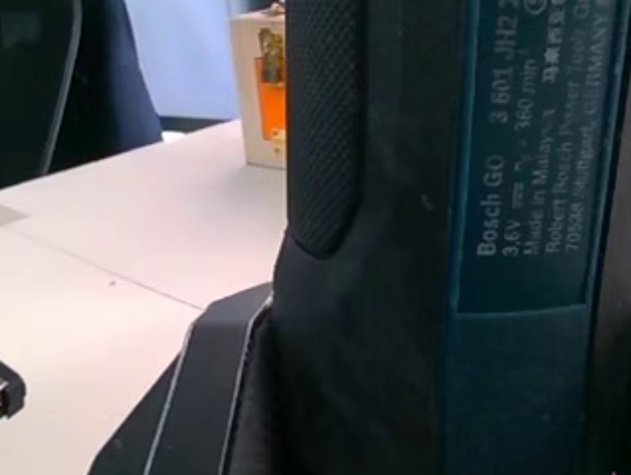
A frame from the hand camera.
Estimate the real-world distance between pixel x=307, y=400 and pixel x=319, y=70.
A. 0.003 m
B. 0.007 m
C. 0.015 m
D. 0.032 m
=> D
Which has the larger distance to the camera, pixel x=137, y=303 or pixel x=321, y=285?
A. pixel x=137, y=303
B. pixel x=321, y=285
=> A
Tell me the distance from the camera to pixel x=6, y=402.
A. 0.087 m
B. 0.043 m
C. 0.021 m
D. 0.178 m
=> D
